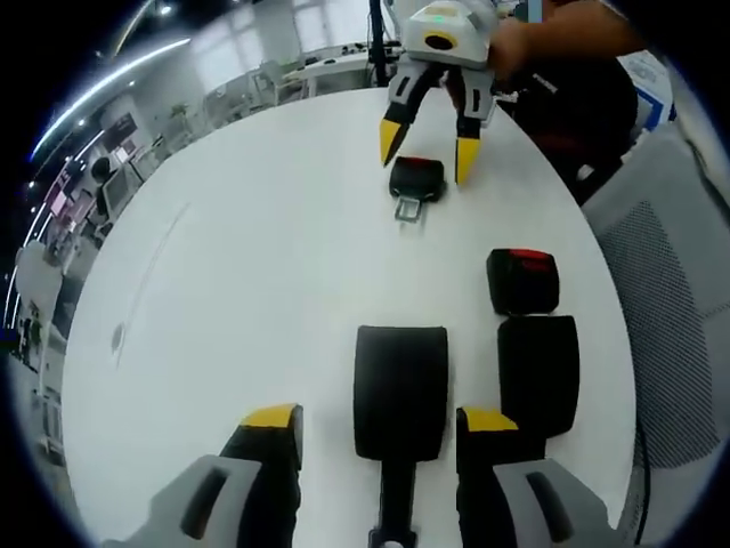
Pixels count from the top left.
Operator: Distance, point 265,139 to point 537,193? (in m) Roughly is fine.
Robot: A string stretched from point 265,139 to point 537,193 would measure 0.46 metres.
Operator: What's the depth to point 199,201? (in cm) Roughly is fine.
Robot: From the lens, point 199,201 is about 29 centimetres away.
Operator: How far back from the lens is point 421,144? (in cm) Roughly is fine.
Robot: Measured from the camera, point 421,144 is 28 centimetres away.
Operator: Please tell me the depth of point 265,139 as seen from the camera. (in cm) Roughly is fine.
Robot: Point 265,139 is at a depth of 36 centimetres.
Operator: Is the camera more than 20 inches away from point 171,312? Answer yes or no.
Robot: No.
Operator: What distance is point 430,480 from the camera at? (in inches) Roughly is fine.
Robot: The camera is separated from point 430,480 by 4 inches.
